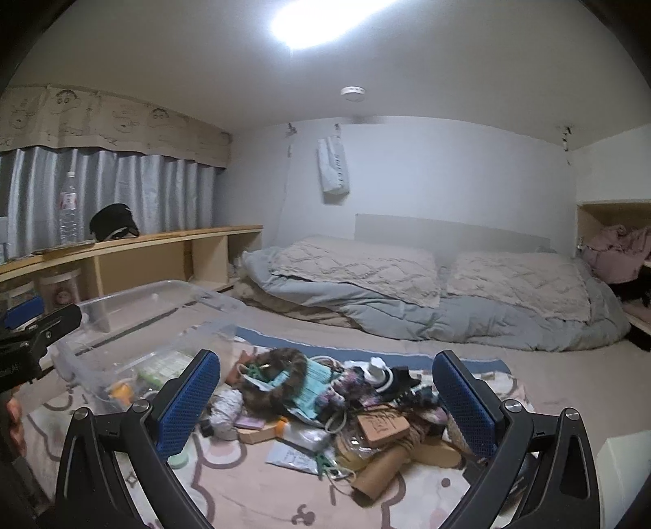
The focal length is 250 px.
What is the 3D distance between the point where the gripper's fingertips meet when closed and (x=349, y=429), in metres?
0.282

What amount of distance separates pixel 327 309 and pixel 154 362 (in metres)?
0.698

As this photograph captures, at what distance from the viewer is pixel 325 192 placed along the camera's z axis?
4.330 ft

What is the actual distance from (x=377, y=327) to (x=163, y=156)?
4.151 feet

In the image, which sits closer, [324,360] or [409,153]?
[324,360]

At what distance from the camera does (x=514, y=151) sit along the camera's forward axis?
964mm

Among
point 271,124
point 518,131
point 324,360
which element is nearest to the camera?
point 324,360

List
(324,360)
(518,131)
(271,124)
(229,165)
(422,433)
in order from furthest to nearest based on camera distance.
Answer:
(229,165), (271,124), (518,131), (324,360), (422,433)

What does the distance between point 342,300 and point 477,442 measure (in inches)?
33.00

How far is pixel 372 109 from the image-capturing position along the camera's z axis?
107.3cm

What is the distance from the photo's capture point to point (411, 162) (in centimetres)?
116.3

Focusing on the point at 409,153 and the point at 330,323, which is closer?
the point at 330,323

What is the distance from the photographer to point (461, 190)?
1.119m

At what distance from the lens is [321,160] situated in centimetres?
119.3

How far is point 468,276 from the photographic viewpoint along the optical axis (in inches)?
33.94

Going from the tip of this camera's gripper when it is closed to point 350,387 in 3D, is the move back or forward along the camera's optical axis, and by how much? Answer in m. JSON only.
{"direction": "forward", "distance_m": 0.263}

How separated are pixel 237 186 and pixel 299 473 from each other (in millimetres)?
1552

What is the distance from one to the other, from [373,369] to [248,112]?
137.7 cm

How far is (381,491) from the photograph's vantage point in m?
0.252

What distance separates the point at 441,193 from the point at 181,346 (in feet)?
4.211

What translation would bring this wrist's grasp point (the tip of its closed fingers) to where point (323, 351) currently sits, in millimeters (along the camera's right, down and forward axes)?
(-14, 167, 572)

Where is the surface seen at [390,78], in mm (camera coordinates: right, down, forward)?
(258, -829, 764)

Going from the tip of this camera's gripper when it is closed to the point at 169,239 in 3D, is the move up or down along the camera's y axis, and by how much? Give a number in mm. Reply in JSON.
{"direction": "up", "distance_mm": 190}

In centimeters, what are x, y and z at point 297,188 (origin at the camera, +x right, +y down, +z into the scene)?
(-17.1, -52.2, 135.5)

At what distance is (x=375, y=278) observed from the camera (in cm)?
90.5

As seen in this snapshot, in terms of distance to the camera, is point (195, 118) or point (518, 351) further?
point (195, 118)

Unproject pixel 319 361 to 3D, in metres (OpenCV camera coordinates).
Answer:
(-0.021, 0.199, 0.598)
